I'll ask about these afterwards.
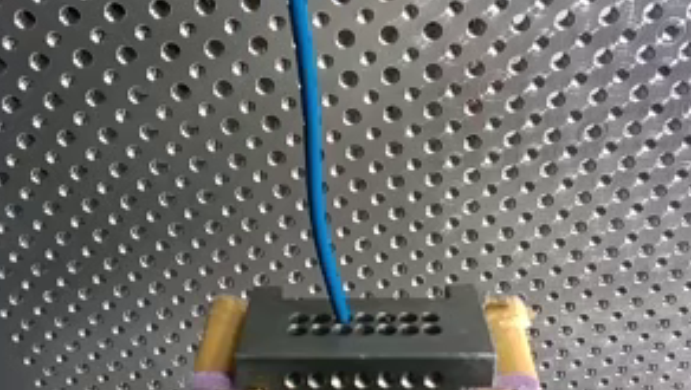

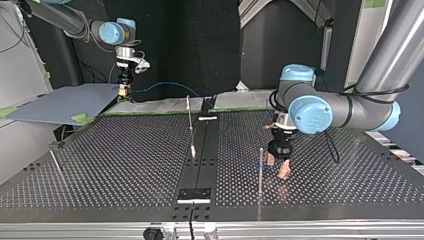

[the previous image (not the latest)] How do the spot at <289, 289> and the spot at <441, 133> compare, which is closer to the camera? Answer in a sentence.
It looks like the spot at <441, 133> is nearer.
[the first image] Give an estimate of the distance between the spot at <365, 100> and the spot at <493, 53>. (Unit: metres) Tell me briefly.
About 0.064 m, straight-line.
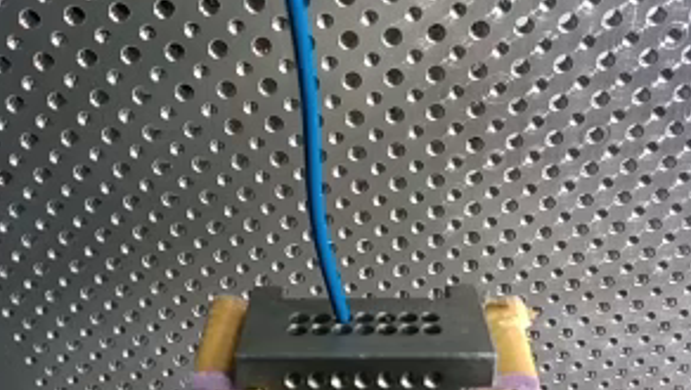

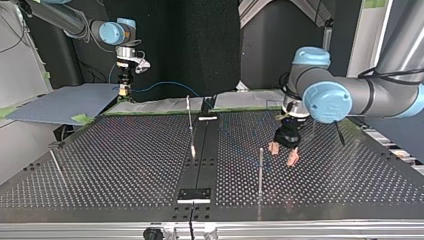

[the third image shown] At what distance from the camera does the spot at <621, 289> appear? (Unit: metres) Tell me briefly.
Around 0.413 m.
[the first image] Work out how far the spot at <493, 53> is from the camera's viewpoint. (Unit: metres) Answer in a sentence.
I'd say 0.330 m.
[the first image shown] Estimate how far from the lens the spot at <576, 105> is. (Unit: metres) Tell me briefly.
About 0.345 m.
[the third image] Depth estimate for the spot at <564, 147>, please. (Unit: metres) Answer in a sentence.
The camera is 0.361 m from the spot at <564, 147>.
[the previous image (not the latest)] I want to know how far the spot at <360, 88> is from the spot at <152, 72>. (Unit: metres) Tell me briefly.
Best guess: 0.097 m.
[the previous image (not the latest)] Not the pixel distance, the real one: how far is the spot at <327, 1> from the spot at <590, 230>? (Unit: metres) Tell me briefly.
Roughly 0.191 m.
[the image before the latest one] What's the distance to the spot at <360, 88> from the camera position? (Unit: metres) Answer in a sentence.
The camera is 0.342 m from the spot at <360, 88>.
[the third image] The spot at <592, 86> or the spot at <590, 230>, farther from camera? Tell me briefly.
Probably the spot at <590, 230>.
